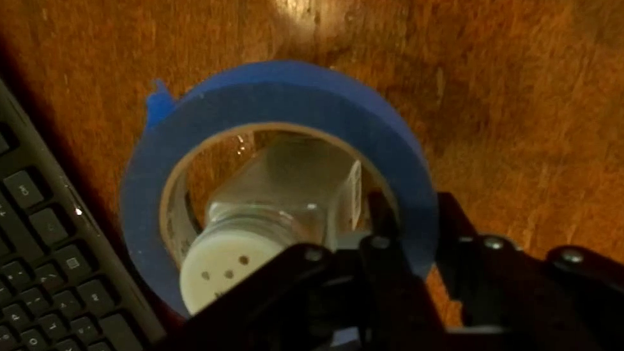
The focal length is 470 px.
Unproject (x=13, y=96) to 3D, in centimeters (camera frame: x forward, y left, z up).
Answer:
(25.0, 15.7, 4.2)

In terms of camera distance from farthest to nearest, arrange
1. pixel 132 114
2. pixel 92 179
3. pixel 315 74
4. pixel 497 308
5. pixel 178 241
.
pixel 92 179 > pixel 132 114 > pixel 178 241 > pixel 315 74 > pixel 497 308

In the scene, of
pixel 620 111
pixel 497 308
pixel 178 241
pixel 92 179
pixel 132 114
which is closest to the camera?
pixel 497 308

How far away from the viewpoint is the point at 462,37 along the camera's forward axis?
19.7 centimetres

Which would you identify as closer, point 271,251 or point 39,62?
point 271,251

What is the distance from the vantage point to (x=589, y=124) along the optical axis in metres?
0.197

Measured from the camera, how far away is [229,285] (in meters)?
0.149

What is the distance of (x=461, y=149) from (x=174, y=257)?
133mm

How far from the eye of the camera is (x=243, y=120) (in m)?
0.136

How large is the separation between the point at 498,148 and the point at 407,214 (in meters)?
0.087

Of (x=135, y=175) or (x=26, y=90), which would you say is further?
(x=26, y=90)

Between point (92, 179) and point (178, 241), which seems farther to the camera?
point (92, 179)

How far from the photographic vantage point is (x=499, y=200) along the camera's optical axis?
21.8cm

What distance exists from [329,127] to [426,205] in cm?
3.9

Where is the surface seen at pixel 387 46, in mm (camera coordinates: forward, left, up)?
(206, -33, 57)

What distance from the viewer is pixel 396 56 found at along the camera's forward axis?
20.7 centimetres

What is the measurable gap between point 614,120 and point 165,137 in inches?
7.06

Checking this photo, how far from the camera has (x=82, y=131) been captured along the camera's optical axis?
0.260 meters

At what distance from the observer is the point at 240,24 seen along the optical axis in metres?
0.219

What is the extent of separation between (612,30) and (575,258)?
4.57 inches

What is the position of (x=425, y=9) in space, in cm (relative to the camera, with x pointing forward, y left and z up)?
(19.7, -4.8, 7.0)

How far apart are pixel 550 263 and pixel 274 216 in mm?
82

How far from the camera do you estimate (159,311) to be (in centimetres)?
28.6
